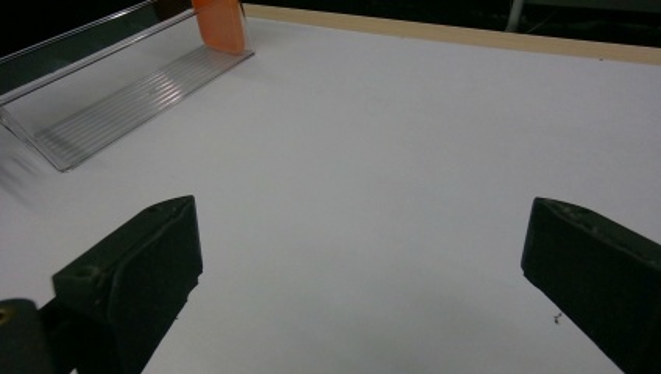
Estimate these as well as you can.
Q: Find a rack. Give the pixel, then the depth in cm.
A: x=117, y=94, 39.0 cm
